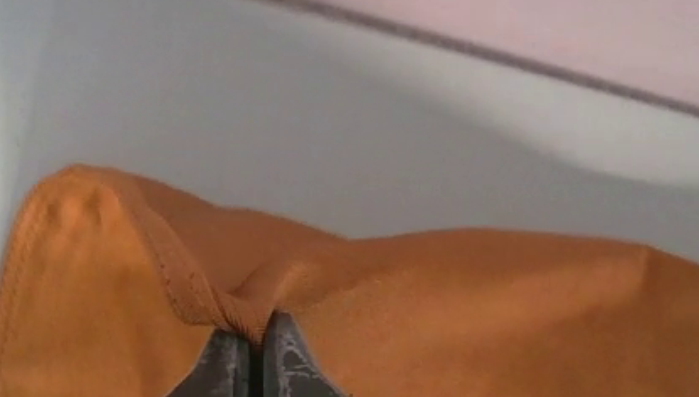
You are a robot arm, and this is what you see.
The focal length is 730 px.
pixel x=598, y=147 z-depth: 37 centimetres
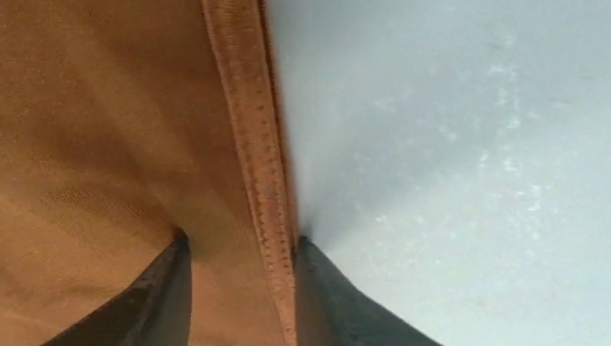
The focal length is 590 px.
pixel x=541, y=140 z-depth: 12 centimetres
